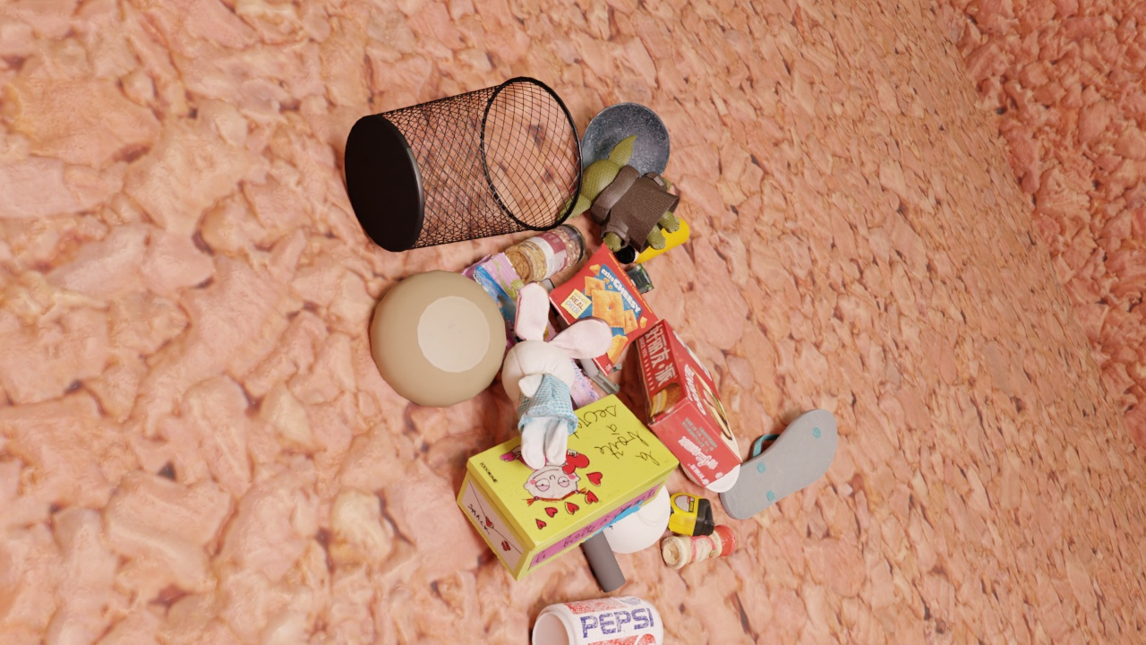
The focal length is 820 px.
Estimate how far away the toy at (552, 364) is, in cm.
89.4
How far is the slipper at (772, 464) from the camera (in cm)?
124.0
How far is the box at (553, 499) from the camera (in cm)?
90.2
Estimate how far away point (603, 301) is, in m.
1.051
